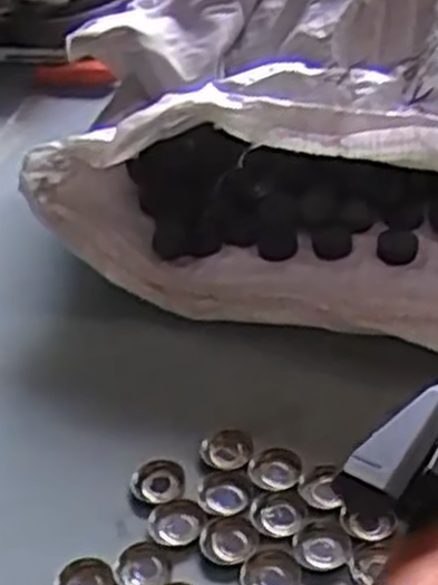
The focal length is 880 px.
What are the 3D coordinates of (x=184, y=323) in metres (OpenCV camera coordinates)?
(-0.026, 0.024, 0.673)

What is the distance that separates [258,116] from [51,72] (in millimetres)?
433

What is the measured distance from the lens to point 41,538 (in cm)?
54.0

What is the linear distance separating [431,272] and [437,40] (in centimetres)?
17.5

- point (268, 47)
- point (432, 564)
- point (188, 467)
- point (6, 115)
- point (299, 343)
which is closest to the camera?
point (432, 564)

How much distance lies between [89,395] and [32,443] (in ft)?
0.178

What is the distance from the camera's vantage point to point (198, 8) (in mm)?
774

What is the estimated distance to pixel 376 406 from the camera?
23.49 inches

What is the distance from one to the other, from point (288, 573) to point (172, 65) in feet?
1.403

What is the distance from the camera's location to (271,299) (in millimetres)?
684

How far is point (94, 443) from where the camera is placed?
1.936 ft

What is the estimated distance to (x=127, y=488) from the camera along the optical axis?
0.561m

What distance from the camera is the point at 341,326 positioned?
65.9 cm

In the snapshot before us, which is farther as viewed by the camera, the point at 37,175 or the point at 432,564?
the point at 37,175

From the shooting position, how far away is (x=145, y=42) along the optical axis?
74.4cm

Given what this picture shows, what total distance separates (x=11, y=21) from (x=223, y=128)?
44.2cm

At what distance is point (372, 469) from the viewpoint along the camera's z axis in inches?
15.24

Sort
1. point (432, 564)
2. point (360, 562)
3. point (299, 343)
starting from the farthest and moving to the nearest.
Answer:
1. point (299, 343)
2. point (360, 562)
3. point (432, 564)

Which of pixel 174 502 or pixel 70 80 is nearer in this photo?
pixel 174 502

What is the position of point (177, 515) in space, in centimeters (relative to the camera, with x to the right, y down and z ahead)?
(-2.5, 13.7, 53.6)

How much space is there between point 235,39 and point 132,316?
0.256 meters

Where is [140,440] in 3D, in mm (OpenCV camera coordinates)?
(-51, 98, 584)

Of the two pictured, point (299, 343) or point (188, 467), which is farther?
point (299, 343)
